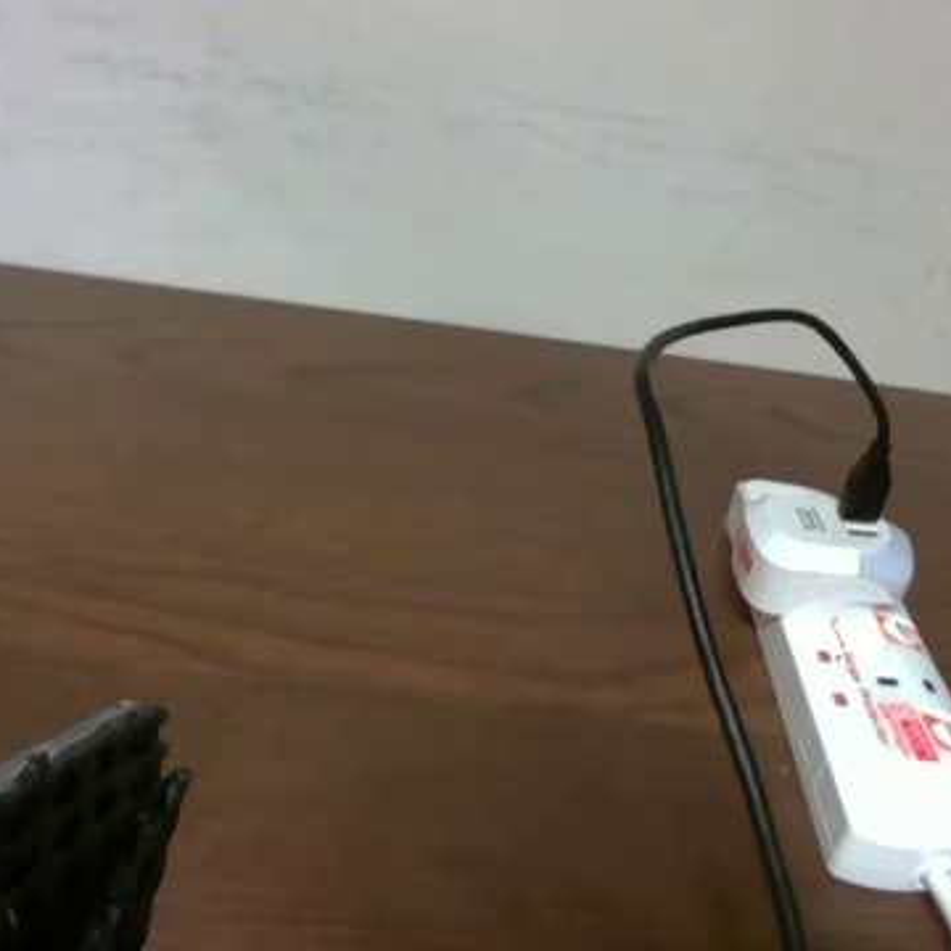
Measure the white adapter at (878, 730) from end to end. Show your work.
Real size ≈ 15.8 cm
Edge pixels: (790, 486), (937, 891)
Apparent size = √((937 - 790)² + (891 - 486)²) = 431 px
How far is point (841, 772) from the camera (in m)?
0.283
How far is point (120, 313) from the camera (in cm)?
55.4
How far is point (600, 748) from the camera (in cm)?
30.5
